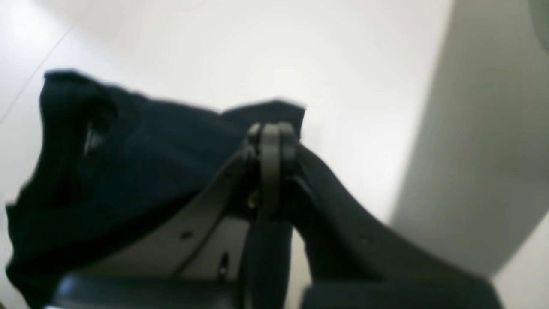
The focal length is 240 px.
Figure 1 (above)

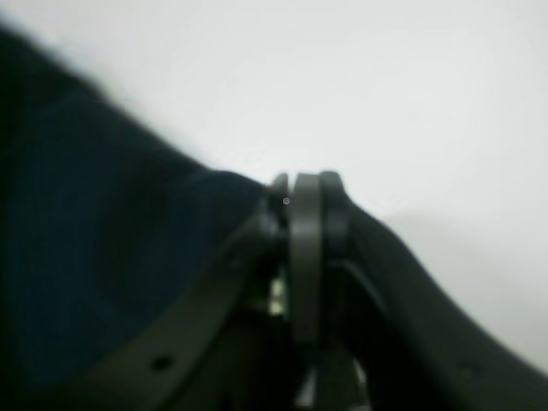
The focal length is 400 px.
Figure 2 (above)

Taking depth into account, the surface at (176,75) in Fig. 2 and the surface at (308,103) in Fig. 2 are 69 mm apart.
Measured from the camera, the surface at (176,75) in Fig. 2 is 188 mm away.
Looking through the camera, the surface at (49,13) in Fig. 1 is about 311 mm away.
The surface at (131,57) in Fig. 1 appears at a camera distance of 280 mm.
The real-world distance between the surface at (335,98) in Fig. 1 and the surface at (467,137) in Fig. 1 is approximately 134 mm.
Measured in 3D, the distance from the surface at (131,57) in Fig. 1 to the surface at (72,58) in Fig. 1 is 77 mm.
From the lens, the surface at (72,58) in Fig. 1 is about 284 mm away.
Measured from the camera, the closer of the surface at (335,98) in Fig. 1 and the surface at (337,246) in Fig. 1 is the surface at (337,246) in Fig. 1.
